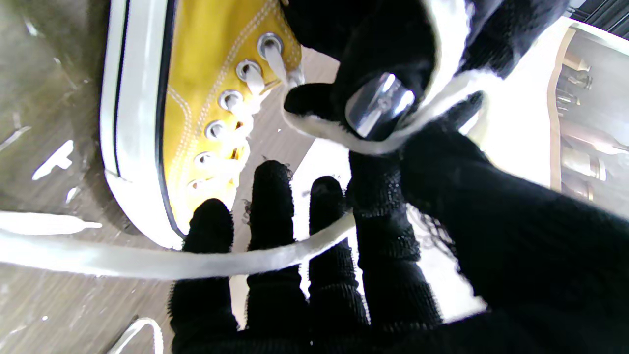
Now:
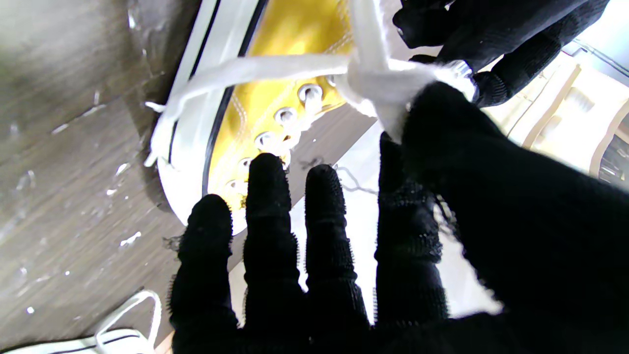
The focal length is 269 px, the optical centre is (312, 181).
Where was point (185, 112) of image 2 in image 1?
[121, 117]
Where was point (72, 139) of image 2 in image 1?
[2, 171]
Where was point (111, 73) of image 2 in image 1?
[25, 90]
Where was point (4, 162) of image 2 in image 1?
out of view
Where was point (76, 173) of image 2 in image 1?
[20, 207]
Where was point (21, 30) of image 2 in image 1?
out of view
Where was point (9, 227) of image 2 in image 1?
out of view
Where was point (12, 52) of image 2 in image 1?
out of view
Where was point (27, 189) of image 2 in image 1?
out of view
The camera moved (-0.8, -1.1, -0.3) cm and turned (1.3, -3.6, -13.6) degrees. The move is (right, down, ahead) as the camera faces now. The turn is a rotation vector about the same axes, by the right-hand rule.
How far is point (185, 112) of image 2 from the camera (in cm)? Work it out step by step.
Same point in image 1: (121, 117)
Lens distortion: small
Corrected for the turn = (121, 117) rotated by (-1.3, 3.6, 13.6) degrees = (165, 87)
Parallax in y = 87 − 112 = -25 px
Pixels from centre = 87 − 181 = -94 px
Depth = (focal length × move down − pixels from centre × move ahead) / parallax = (269 × (-1.1) − (-94) × (-0.3)) / (-25) = (-295.9 − 28.2) / (-25) = -324.1 / (-25) = 13.0 cm
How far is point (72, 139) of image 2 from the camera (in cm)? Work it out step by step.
Same point in image 1: (2, 171)
Lens distortion: too large to triangulate
Depth by eye ≈ 11.1 cm
